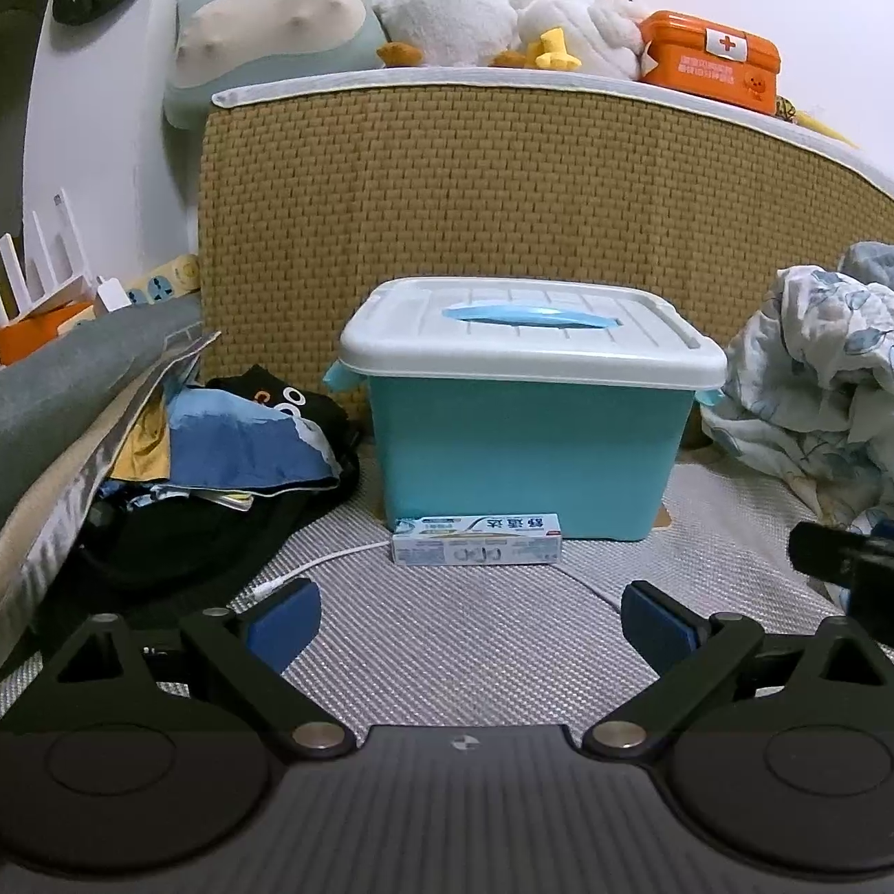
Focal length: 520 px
Prompt: what is distance between the woven bed mat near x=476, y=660 and the teal storage box near x=525, y=453
[mm]
Response: 145

Prompt: Not the length, the width: how wide is the teal storage box near x=525, y=453, in mm?
Response: 221

Prompt: Please work out how wide the toothpaste box near x=476, y=540 is. [mm]
Response: 36

Prompt: Quick question, how long is the toothpaste box near x=476, y=540, in mm?
Response: 121

